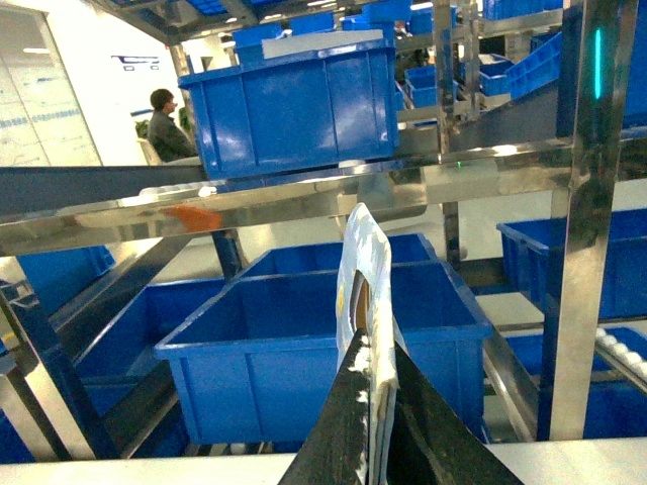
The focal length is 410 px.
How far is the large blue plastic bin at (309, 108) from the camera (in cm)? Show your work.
Real size ≈ 32.6 cm
Edge pixels: (197, 125), (394, 96)
Size in the image = √((394 − 197)² + (125 − 96)²) = 199 px
Depth = focal length × real size / size in the image = 410 × 32.6 / 199 = 67.2 cm
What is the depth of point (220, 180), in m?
0.696
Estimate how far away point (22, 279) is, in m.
0.494
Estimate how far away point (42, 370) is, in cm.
51.6
